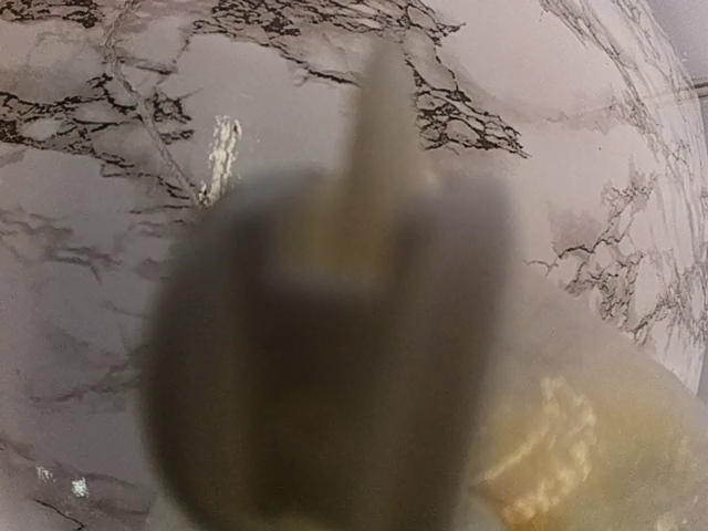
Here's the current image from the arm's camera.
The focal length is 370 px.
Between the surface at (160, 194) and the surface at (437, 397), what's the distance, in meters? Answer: Approx. 0.10 meters
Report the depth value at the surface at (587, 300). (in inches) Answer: Approx. 6 inches
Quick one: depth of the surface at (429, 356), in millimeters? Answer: Approx. 111 millimeters
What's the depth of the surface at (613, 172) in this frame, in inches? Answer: Approx. 7 inches
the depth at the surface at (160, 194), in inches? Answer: Approx. 3 inches
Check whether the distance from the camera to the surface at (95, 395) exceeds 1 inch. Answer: Yes
